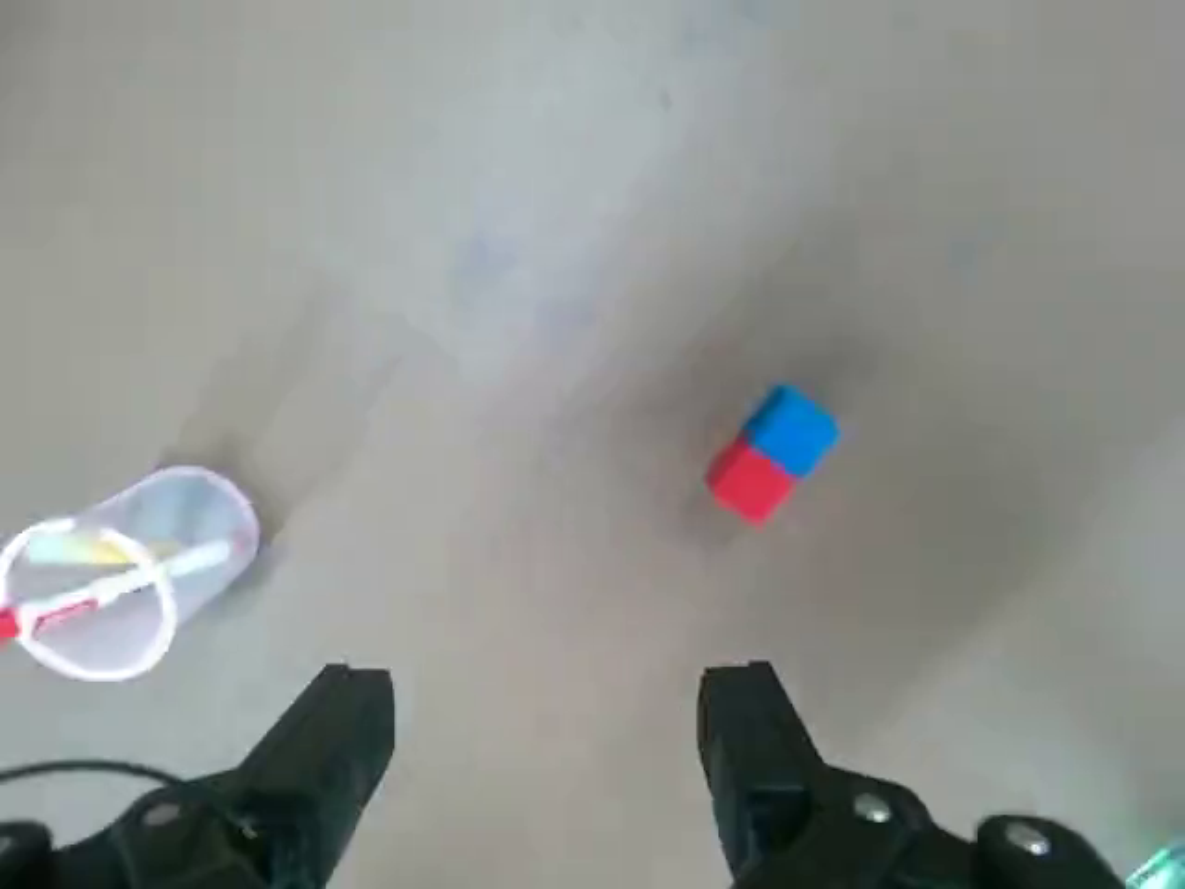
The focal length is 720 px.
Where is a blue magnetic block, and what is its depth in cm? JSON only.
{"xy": [791, 430], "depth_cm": 38.9}
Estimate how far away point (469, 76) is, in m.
0.377
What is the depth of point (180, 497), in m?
0.401
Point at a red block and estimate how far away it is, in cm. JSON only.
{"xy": [747, 480], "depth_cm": 40.0}
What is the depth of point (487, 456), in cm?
43.5
